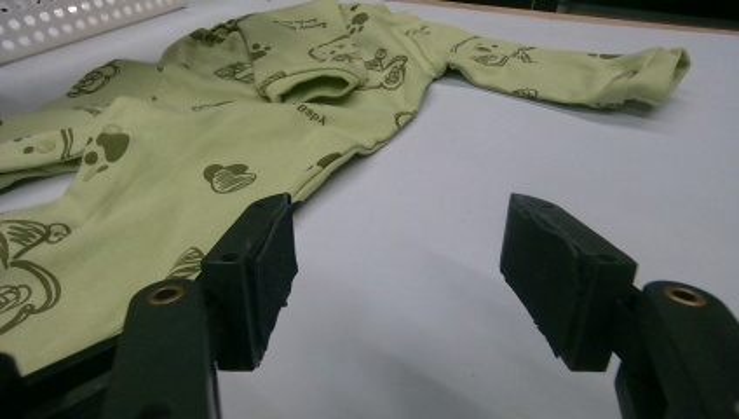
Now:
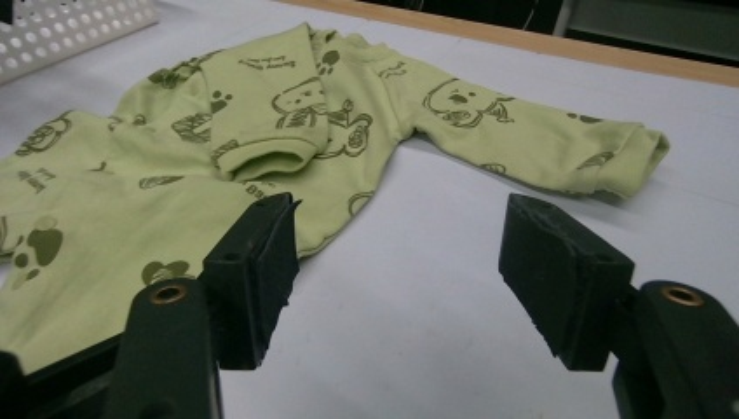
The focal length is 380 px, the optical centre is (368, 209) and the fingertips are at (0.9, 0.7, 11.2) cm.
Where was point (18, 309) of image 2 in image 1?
[92, 194]
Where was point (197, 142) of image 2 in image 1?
[241, 82]
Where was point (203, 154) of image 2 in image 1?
[249, 89]
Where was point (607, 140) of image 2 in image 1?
[630, 66]
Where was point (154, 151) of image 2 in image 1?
[202, 85]
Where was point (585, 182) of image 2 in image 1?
[615, 91]
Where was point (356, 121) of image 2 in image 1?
[391, 63]
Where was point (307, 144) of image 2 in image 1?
[350, 74]
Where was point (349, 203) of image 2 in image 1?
[395, 118]
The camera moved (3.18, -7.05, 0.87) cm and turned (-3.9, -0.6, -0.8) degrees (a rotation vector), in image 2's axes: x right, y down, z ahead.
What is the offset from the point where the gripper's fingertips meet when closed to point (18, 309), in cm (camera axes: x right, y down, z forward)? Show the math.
In image 1: (92, 194)
Lens distortion: small
Corrected for the turn = (92, 194) rotated by (3.9, 0.6, 0.8) degrees = (97, 164)
Shift in y = 164 - 309 = -145 px
Pixels from centre = 164 - 209 = -45 px
Depth = (focal length · move down - pixels from centre · move ahead) / shift = (380 · (-7.05) - (-45) · 0.87) / (-145) = (-2679 - (-39.15)) / (-145) = -2639.85 / (-145) = 18.2 cm
Right of the camera ≈ -16.9 cm
Down from the camera ≈ 4.9 cm
Offset = (right, down, depth) - fingertips = (-16.9, 4.9, 18.2) - (0.9, 0.7, 11.2) = (-17.8, 4.2, 7.0) cm
Between the fingers? no
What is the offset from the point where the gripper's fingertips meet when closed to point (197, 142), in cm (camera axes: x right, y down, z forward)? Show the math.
In image 1: (241, 82)
Lens distortion: small
Corrected for the turn = (241, 82) rotated by (3.9, 0.6, 0.8) degrees = (244, 51)
Shift in y = 51 - 142 = -91 px
Pixels from centre = 51 - 209 = -158 px
Depth = (focal length · move down - pixels from centre · move ahead) / shift = (380 · (-7.05) - (-158) · 0.87) / (-91) = (-2679 - (-137.46)) / (-91) = -2541.54 / (-91) = 27.9 cm
Right of the camera = (x - centre x) · depth / focal length = (197 - 368) · 27.9 / 380 = -12.6 cm
Down from the camera = (y - centre y) · depth / focal length = (142 - 209) · 27.9 / 380 = -4.9 cm
Offset = (right, down, depth) - fingertips = (-12.6, -4.9, 27.9) - (0.9, 0.7, 11.2) = (-13.5, -5.6, 16.7) cm
Between the fingers? no
